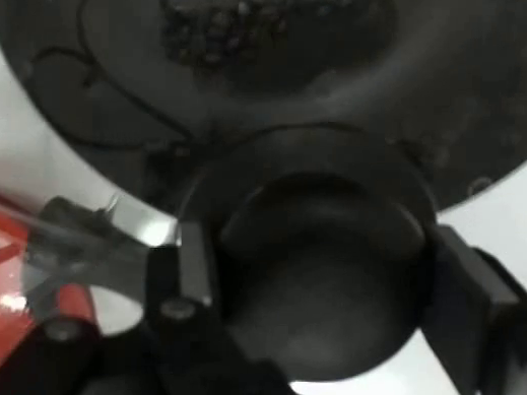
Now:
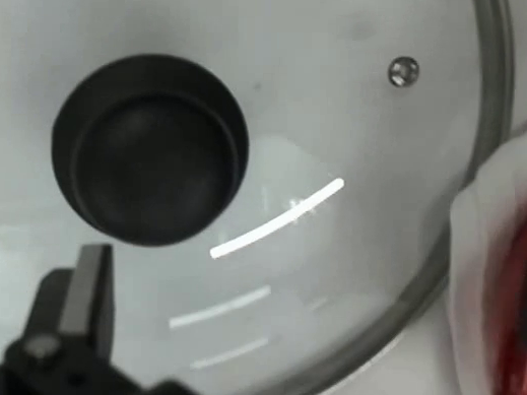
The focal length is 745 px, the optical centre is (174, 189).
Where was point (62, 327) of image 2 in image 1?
on the gripper
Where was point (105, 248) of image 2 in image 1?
on the gripper
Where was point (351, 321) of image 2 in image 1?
out of view
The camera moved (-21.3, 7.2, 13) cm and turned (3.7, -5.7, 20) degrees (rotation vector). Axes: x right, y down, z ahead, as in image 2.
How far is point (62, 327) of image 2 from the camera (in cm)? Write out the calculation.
Same point in image 1: it moves with the camera, so can't triangulate
Depth: about 12.3 cm
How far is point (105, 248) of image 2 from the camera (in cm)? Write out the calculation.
Same point in image 1: it moves with the camera, so can't triangulate
Depth: about 15.1 cm
